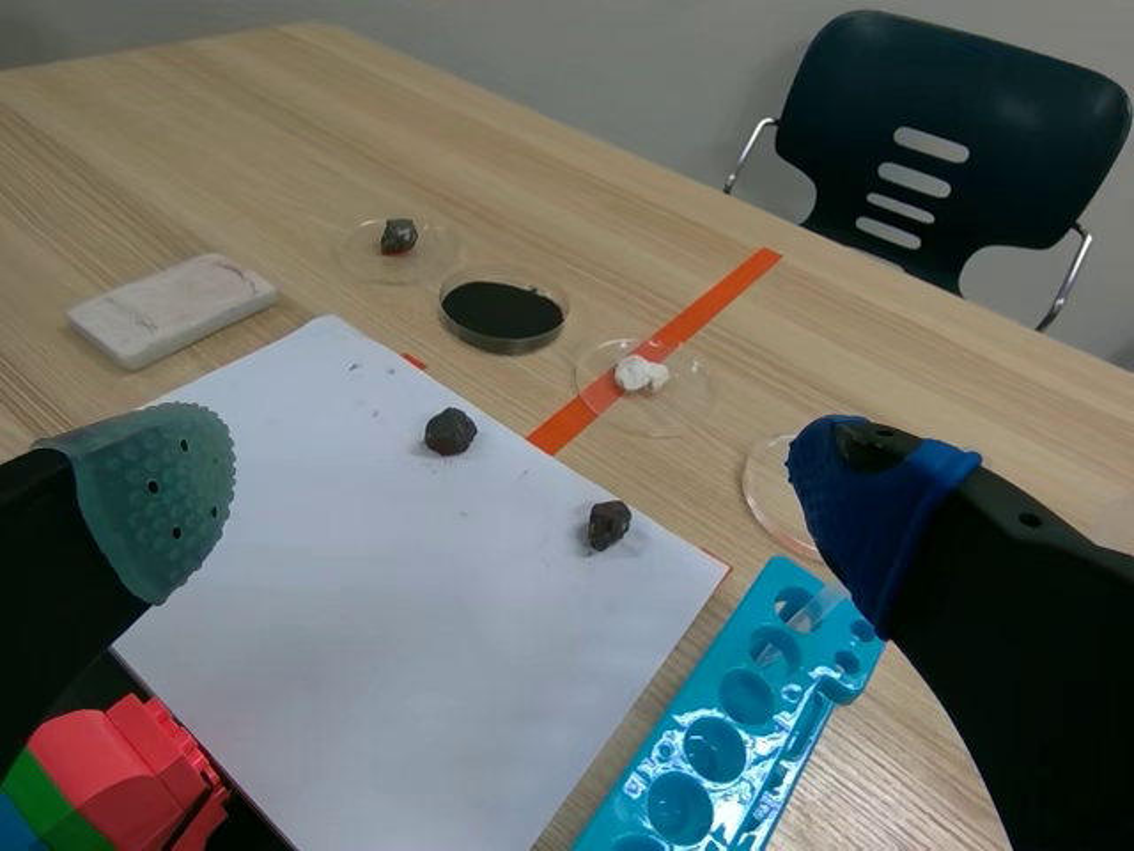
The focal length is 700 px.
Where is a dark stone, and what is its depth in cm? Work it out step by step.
Pixel: (450, 433)
Endpoints: (432, 450), (466, 416)
Span in pixels = sqrt((466 - 432)**2 + (450 - 416)**2) = 48 px
Real span ~ 2.6 cm
Depth = focal length * real span / span in pixels = 700 * 2.6 / 48 = 37.9 cm
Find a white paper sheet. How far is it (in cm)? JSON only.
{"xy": [399, 648], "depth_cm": 30.3}
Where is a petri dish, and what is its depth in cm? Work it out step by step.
Pixel: (667, 412)
Endpoints: (578, 388), (711, 388)
Span in pixels = 711 - 578 = 133 px
Real span ~ 8.9 cm
Depth = focal length * real span / span in pixels = 700 * 8.9 / 133 = 46.8 cm
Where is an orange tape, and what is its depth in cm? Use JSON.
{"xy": [576, 415], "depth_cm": 42.2}
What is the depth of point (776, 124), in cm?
110.6
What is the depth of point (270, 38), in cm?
79.1
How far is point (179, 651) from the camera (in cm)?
28.8
